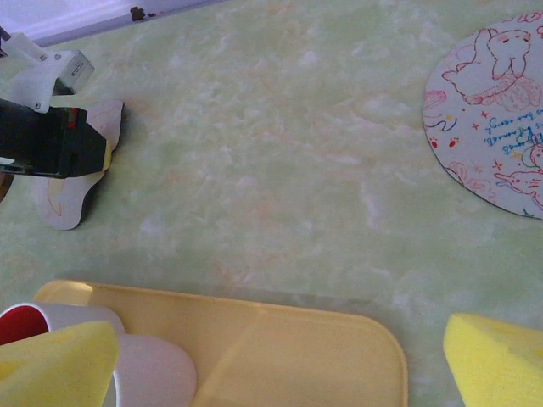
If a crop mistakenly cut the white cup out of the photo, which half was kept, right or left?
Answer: Right
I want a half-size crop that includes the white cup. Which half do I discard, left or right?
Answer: Right
